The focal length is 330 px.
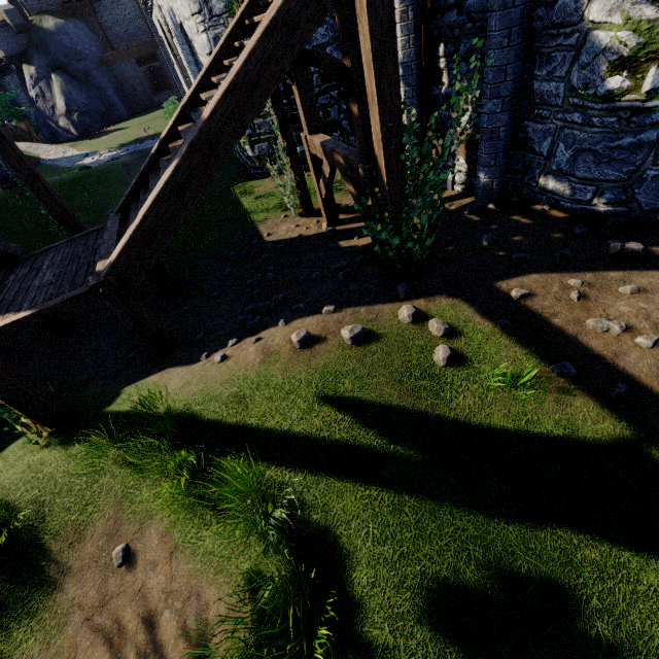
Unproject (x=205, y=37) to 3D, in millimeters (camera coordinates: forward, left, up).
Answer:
(11406, 4295, 10105)

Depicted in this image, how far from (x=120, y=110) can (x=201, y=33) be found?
1529 inches

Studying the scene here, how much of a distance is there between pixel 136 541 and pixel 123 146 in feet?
112

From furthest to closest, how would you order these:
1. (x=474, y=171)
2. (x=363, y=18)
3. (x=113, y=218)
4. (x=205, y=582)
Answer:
(x=474, y=171) → (x=113, y=218) → (x=363, y=18) → (x=205, y=582)

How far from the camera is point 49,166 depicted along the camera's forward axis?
1184 inches

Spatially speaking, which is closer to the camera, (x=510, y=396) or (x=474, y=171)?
(x=510, y=396)

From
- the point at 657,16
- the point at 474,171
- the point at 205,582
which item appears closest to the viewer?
the point at 205,582

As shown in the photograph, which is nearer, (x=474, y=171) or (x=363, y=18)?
(x=363, y=18)

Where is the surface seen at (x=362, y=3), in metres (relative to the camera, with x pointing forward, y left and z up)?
(3.52, -0.36, 3.48)

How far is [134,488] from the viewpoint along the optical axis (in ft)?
13.2

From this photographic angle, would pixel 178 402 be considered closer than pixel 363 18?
No

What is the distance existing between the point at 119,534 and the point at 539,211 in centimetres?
852

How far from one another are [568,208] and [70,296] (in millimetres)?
9061

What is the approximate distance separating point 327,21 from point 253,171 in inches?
235

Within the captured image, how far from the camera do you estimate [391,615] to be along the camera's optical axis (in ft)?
9.27

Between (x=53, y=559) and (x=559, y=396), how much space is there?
20.6 feet

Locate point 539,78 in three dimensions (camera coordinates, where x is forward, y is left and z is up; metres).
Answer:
(5.78, -3.68, 4.40)

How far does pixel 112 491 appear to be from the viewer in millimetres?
4059

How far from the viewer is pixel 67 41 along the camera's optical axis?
3669 cm

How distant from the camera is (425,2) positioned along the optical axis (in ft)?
23.0

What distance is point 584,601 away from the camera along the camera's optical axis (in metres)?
2.93

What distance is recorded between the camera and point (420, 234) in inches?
221

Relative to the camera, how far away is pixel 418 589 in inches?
115
